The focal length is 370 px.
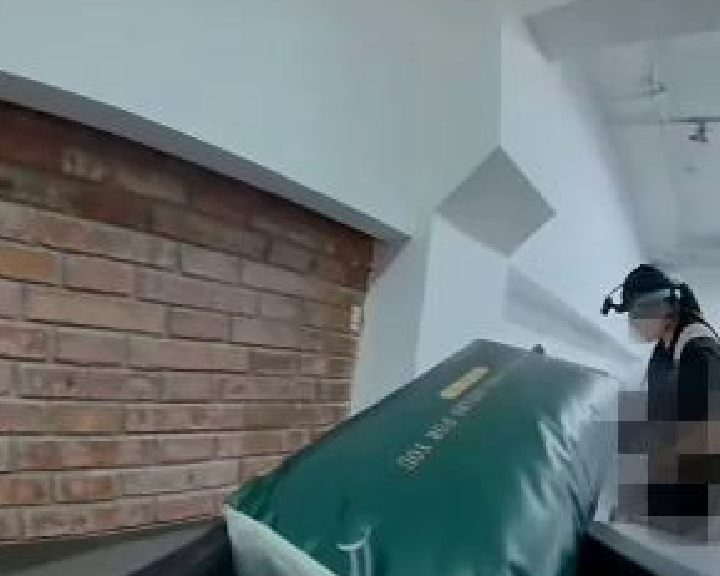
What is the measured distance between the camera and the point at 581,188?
1.956 m

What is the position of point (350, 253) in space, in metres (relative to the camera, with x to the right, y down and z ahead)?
(-0.025, -0.087, 0.943)

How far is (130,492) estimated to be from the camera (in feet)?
1.838

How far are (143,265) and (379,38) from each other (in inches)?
27.66

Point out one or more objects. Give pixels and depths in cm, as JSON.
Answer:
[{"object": "packet", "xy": [439, 524], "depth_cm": 8.1}]

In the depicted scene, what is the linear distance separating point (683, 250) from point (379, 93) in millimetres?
5352

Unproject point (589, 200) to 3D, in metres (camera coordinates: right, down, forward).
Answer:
(1.364, -0.575, 2.047)

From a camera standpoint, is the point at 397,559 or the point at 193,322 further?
the point at 193,322

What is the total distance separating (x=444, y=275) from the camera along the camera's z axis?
89.8cm

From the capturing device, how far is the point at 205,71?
56.4 centimetres

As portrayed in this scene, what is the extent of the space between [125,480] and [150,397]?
0.505ft

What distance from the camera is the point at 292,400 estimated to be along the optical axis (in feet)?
2.662

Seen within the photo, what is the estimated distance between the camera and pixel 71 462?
1.650ft

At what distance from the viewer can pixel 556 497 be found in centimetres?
8.2

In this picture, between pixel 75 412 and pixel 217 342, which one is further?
pixel 217 342

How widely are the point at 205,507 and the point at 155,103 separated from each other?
0.712 meters

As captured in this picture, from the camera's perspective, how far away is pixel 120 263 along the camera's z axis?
1.949 ft
